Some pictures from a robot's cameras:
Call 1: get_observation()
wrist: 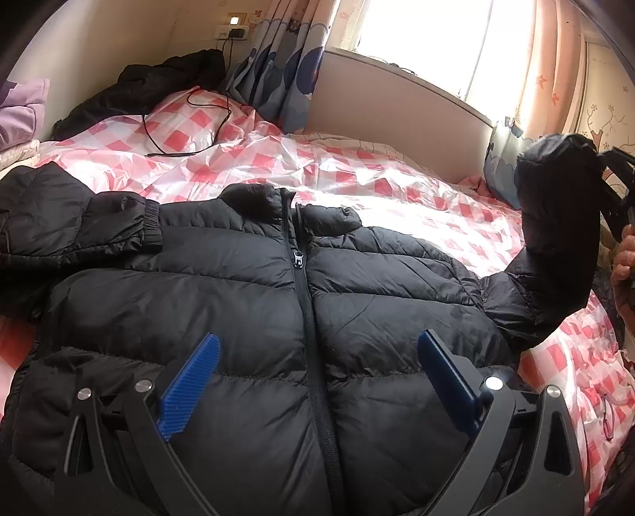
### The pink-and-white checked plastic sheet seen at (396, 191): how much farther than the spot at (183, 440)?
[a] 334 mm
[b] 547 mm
b

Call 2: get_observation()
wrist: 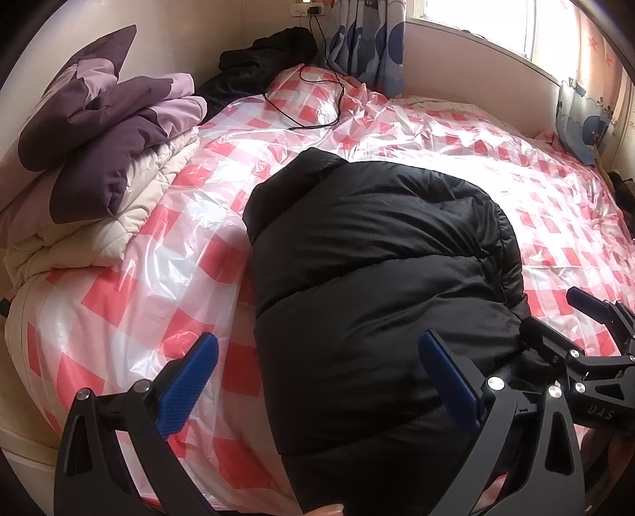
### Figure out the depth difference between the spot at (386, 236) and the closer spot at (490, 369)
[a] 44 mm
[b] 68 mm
b

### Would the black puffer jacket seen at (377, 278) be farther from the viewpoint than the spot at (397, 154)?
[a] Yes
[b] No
b

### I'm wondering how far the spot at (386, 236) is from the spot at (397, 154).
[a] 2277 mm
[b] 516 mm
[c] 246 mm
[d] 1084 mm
b

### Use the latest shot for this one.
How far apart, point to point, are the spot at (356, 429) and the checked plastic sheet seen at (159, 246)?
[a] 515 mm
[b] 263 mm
b

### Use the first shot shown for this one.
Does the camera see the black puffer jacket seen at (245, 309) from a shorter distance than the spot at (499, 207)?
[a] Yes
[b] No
a

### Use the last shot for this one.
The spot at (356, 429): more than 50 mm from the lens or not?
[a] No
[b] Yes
b

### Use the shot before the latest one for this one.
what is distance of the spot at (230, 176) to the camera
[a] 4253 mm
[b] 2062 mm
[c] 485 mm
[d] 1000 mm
c

